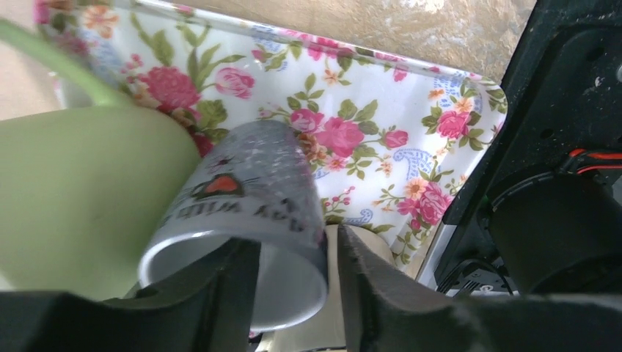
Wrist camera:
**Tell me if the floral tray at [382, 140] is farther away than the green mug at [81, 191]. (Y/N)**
Y

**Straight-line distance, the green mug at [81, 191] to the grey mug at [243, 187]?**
I get 4.9 centimeters.

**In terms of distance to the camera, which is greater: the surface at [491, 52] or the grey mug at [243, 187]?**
I think the surface at [491, 52].

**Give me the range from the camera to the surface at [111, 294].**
I'd say 10.3 centimeters.

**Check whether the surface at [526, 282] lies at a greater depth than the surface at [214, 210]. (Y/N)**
Y

